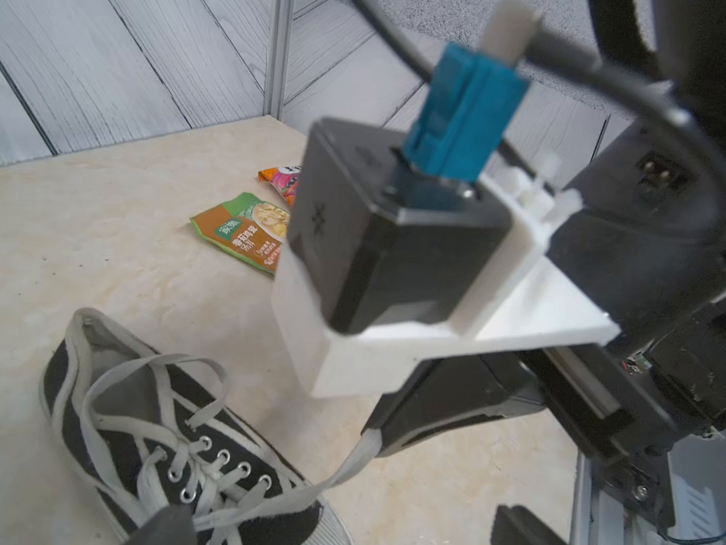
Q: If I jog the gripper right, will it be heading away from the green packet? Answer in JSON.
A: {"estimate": true}
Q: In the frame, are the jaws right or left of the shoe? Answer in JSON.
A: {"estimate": "right"}
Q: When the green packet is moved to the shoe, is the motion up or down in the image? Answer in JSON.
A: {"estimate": "down"}
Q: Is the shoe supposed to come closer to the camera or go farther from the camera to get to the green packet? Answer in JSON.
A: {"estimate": "farther"}
